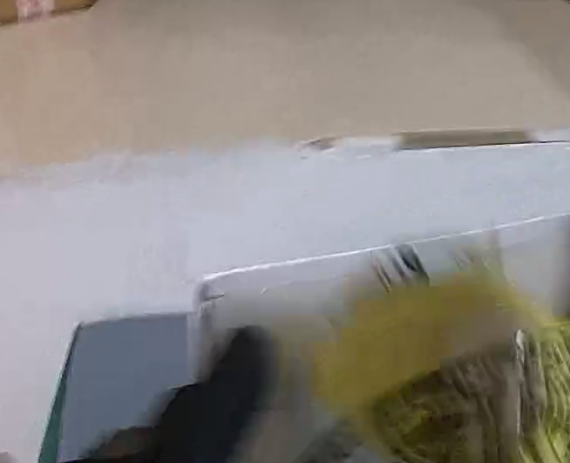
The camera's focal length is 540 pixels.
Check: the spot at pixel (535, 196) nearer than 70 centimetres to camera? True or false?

true

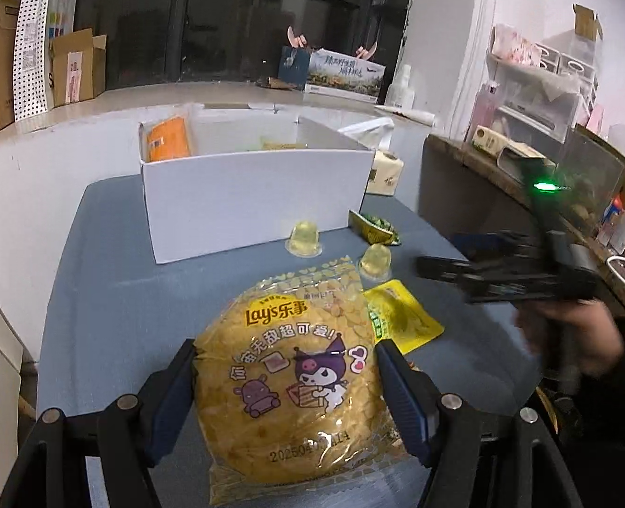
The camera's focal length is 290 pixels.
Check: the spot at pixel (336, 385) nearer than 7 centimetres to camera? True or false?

false

